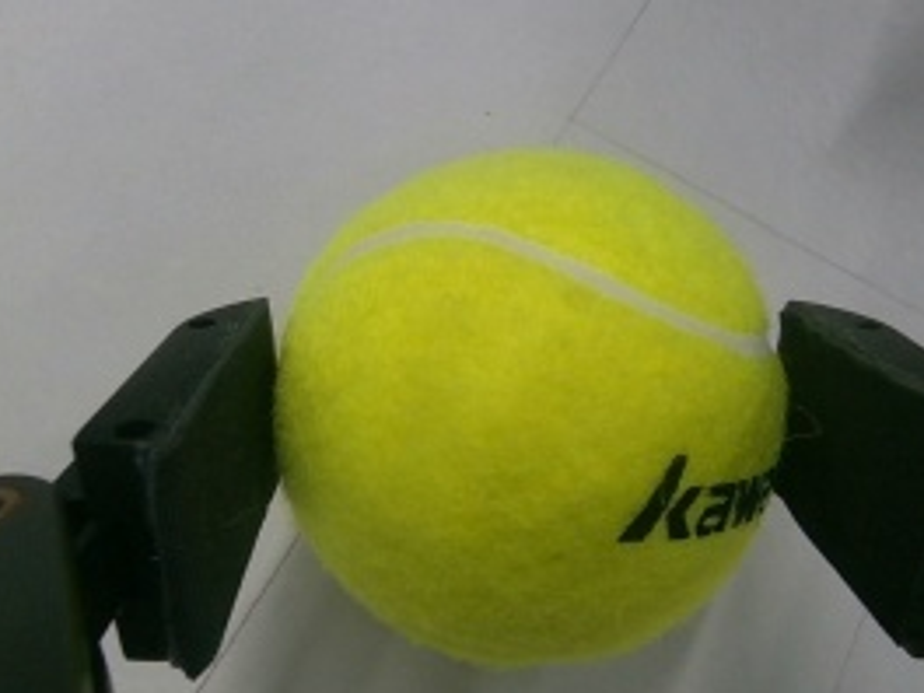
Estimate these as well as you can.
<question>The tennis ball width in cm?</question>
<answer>Close to 5.6 cm.</answer>
